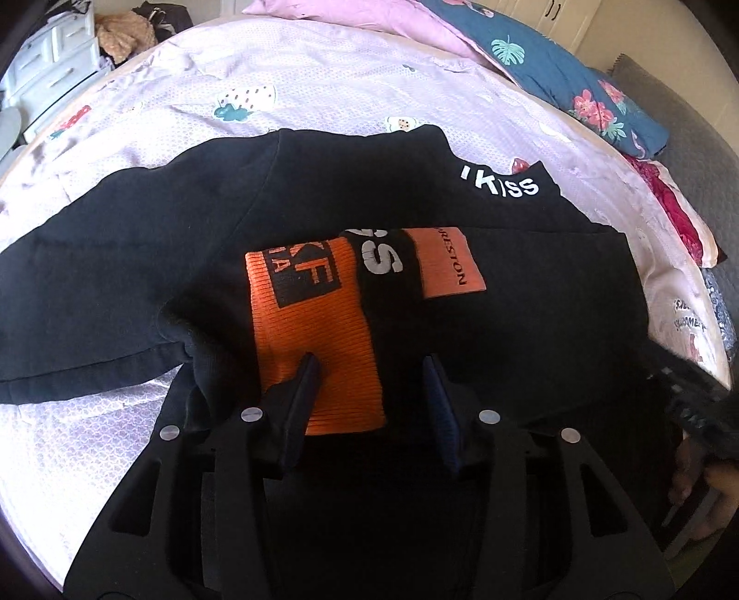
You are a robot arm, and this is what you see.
**Which is nearer in depth, point (352, 113) or the orange cuff near (319, 341)?**
the orange cuff near (319, 341)

**Can you tell how far the black sweatshirt near (184, 240) is from the camera? In inches, please.**
4.8 inches

**What distance separates point (410, 135) from the camera? In inches, please.**
8.0 inches

**How far from the camera would you say point (294, 384) is? In inches, please.**
3.6 inches

**Out of point (450, 453) and point (571, 193), which one is the farther away?**
point (571, 193)

